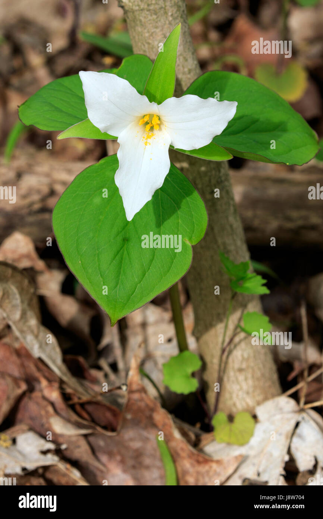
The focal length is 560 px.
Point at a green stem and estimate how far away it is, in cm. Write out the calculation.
Location: (221, 349)
Endpoints: (214, 413), (232, 292)
Size in the image = sqrt((232 - 214)^2 + (413 - 292)^2) = 122 px
Physical size ≈ 9.6 cm
Depth = focal length * physical size / size in the image = 560 * 9.6 / 122 = 44.1 cm
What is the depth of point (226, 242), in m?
0.433
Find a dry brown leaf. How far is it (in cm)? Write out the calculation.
Location: (147, 447)
Endpoints: (121, 426), (222, 481)
Size in the image = sqrt((222 - 121)^2 + (481 - 426)^2) = 115 px
Physical size ≈ 9.1 cm
Depth = focal length * physical size / size in the image = 560 * 9.1 / 115 = 44.3 cm
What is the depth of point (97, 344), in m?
0.564
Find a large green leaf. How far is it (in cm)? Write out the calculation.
Location: (123, 239)
Endpoints: (56, 236), (202, 236)
Size in the image = 202 - 56 = 146 px
Physical size ≈ 9.0 cm
Depth = focal length * physical size / size in the image = 560 * 9.0 / 146 = 34.5 cm
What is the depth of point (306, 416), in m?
0.452
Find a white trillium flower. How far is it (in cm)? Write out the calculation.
Location: (149, 130)
Endpoints: (88, 118), (210, 141)
Size in the image = sqrt((210 - 88)^2 + (141 - 118)^2) = 124 px
Physical size ≈ 6.8 cm
Depth = focal length * physical size / size in the image = 560 * 6.8 / 124 = 30.7 cm
